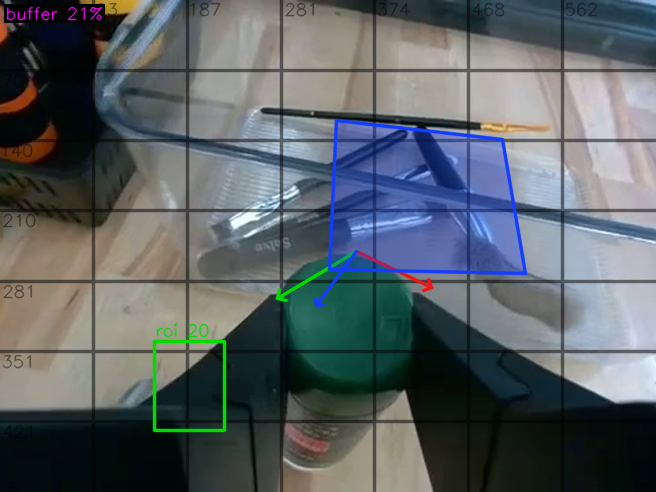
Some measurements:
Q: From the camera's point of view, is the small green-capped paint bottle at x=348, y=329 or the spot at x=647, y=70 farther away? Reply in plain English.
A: The spot at x=647, y=70.
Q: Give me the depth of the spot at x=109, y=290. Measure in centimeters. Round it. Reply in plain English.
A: It's about 19 cm away.
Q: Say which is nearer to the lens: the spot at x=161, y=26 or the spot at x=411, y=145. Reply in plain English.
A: Closer: the spot at x=161, y=26
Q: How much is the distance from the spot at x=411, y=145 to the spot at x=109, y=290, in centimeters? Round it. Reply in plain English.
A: Straight line: 18 cm.
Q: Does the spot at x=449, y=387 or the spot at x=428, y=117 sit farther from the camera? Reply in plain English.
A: Probably the spot at x=428, y=117.
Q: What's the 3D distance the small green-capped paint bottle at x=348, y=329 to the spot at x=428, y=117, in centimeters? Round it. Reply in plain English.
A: It's about 24 cm.
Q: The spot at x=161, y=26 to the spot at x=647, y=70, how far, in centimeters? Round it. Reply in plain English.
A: 39 cm or so.
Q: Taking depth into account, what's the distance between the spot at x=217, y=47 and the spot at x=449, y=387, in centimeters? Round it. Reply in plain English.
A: 31 cm
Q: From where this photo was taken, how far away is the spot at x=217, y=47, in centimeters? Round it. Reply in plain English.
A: 31 cm or so.
